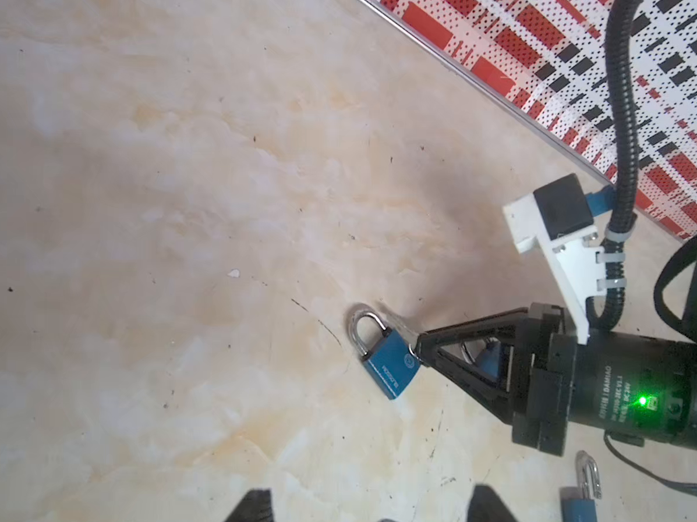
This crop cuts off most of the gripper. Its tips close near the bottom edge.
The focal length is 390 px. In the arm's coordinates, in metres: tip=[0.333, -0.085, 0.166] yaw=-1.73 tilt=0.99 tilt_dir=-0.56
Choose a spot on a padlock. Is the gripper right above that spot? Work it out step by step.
Padlock: at (389, 360)
Spot straight below the gripper: (218, 493)
Gap right in the image ≈ 0.105 m
Gap up in the image ≈ 0.079 m
Image right, in the arm's axes = (cos(yaw), sin(yaw)) = (cos(-1.73), sin(-1.73)) = (-0.159, -0.987)
Image up, in the arm's axes = (-sin(yaw), cos(yaw)) = (0.987, -0.159)
Move = gap right × image right + gap up × image up = 0.105 × (-0.159, -0.987) + 0.079 × (0.987, -0.159) = (0.061, -0.116) m
Goal = tip + move = (0.333, -0.085) + (0.061, -0.116) = (0.394, -0.201) m
Distance to move = √(0.061² + (-0.116)²) = 0.131 m
Lined up (within 0.02 m)? 0.131 ≥ 0.02, so no
